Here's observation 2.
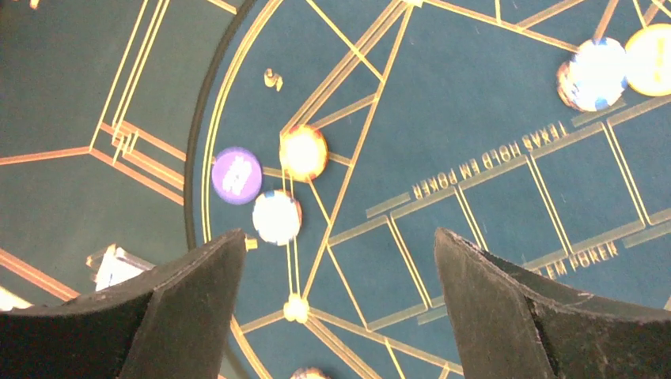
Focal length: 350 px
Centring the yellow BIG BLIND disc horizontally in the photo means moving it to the left.
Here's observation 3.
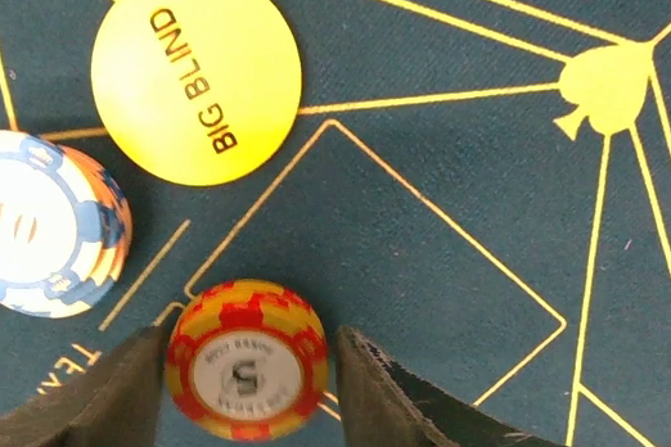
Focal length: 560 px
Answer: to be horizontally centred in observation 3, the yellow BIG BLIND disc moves right.
